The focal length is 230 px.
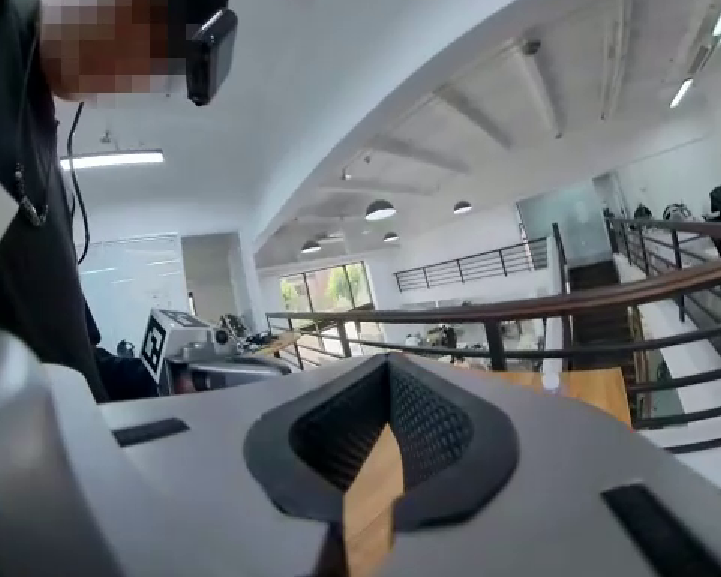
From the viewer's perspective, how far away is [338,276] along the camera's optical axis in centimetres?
760.6

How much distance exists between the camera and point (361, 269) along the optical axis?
25.981ft

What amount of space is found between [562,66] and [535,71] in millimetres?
569

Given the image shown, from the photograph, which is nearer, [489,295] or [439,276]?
[489,295]

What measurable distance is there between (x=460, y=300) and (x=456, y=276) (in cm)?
75.1

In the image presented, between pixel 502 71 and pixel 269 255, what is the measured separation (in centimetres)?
634.7

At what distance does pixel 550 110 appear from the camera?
2.465 metres

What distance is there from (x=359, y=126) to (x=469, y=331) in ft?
21.490

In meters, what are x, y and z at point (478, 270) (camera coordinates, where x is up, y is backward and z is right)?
(0.448, -6.062, 3.435)

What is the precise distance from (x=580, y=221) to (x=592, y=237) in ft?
1.791

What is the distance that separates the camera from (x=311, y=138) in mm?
1572

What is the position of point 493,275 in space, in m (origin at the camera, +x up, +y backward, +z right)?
(0.286, -5.751, 3.742)

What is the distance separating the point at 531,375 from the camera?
26.00 inches

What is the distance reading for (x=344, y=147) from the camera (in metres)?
1.310

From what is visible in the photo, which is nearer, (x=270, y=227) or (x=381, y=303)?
(x=270, y=227)

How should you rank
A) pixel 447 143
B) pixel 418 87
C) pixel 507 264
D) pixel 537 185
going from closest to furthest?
pixel 418 87 → pixel 447 143 → pixel 537 185 → pixel 507 264

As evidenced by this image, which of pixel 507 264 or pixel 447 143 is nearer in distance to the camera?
pixel 447 143

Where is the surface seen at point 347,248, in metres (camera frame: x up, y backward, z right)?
(1.097, -6.154, -0.381)

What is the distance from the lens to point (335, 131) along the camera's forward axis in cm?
128.2

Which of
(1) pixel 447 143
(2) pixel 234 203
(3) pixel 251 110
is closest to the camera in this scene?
(3) pixel 251 110

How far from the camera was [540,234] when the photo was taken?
4937 millimetres

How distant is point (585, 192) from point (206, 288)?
9.985 meters

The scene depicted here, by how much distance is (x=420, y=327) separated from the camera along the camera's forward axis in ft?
23.211
